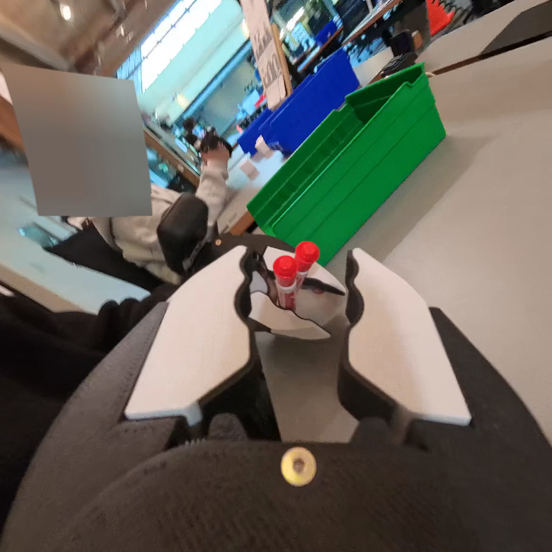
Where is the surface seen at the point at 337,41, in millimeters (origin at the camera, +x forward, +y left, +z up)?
(3916, -890, 3332)

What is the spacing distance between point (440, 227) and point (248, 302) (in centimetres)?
26.9

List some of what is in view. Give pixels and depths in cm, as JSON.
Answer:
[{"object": "grey table", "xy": [515, 220], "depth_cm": 23.2}, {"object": "seated person", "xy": [130, 232], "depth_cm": 103.5}, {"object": "green bin", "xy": [358, 160], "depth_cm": 36.0}]

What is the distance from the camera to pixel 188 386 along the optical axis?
0.232ft

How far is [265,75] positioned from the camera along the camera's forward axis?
3.985ft

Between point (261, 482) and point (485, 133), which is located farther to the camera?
point (485, 133)

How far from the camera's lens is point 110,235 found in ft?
3.55

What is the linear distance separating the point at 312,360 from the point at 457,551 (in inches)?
11.02

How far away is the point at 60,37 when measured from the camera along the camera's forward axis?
4323 millimetres

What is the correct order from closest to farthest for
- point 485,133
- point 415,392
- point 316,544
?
point 316,544, point 415,392, point 485,133

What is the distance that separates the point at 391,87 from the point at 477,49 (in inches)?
9.49

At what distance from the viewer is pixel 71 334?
0.41 m

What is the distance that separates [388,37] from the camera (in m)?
2.49

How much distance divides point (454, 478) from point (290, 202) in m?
0.54

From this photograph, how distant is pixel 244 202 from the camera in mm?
879

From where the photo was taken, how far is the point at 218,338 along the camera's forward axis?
83mm

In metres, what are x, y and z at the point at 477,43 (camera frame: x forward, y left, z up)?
(0.496, -0.380, 0.439)

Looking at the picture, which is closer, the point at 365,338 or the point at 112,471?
the point at 112,471
